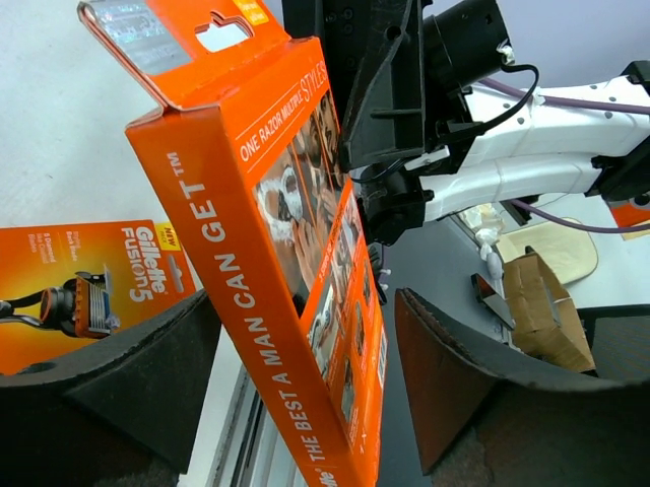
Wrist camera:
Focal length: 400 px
Q1. How far are you from the orange pack seen at (236, 151)? Measure from the fingertips.
A1. 0.076 m

Q2. What left-right shift would put the TCP in line with the box seen at (79, 283)?
A2. left 0.173 m

Q3. Robot self-check: advance 0.04 m in gripper direction; still short of the box seen at (79, 283)?
A3. yes

